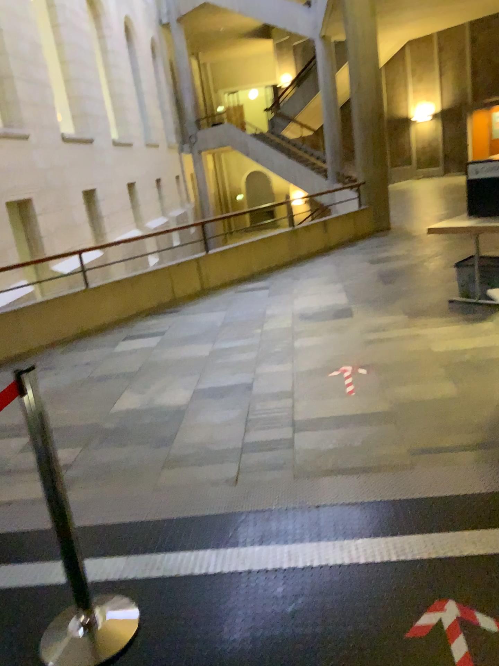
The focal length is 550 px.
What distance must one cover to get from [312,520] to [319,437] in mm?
807

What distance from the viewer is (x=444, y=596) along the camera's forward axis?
6.22 feet

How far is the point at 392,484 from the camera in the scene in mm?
2654

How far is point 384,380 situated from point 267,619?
7.37 ft

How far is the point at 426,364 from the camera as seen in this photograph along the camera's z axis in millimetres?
4023

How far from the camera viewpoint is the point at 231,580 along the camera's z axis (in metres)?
2.15

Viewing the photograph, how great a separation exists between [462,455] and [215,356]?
2.46 metres

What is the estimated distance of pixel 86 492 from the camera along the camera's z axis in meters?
2.95

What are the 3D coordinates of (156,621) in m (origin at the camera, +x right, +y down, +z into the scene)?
(-0.33, 1.06, 1.98)

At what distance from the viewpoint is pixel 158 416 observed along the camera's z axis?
386 cm

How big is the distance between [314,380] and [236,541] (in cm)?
181

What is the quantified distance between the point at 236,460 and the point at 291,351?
5.49 feet

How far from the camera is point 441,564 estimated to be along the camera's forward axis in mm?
2055

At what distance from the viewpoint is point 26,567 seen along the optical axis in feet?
7.98

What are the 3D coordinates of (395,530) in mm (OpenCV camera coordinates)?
(609, 850, 2295)

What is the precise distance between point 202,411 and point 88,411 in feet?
3.05

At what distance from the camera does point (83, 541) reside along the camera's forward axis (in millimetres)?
2488

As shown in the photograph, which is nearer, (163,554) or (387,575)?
(387,575)

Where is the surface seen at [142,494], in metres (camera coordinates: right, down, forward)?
(-0.55, 0.87, 2.87)
